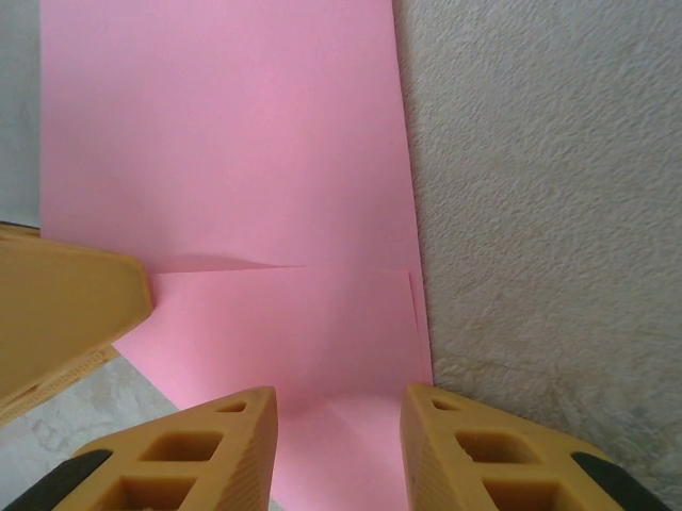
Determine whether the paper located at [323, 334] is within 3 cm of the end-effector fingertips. Yes.
